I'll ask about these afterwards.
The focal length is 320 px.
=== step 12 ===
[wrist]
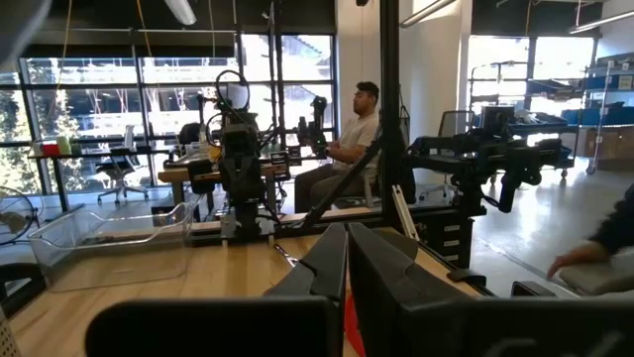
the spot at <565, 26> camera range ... 4.5 m
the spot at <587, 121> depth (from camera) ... 4.3 m
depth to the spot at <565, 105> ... 4.4 m
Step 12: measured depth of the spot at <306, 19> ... 4.0 m
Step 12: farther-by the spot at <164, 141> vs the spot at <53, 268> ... 3.3 m
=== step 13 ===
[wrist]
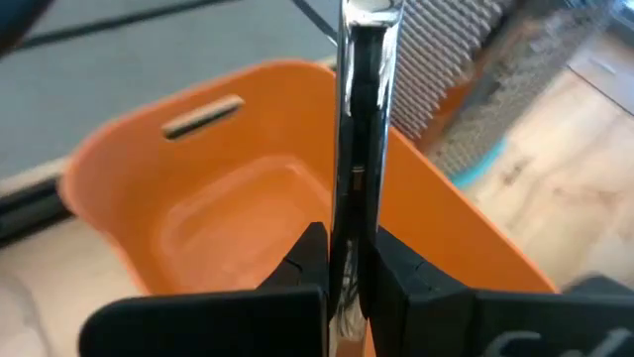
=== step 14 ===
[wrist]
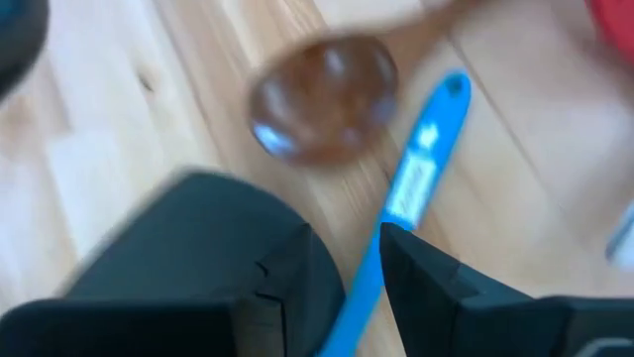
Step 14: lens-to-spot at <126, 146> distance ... 0.2 m
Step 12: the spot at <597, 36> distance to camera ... 4.5 m
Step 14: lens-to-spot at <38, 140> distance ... 0.2 m
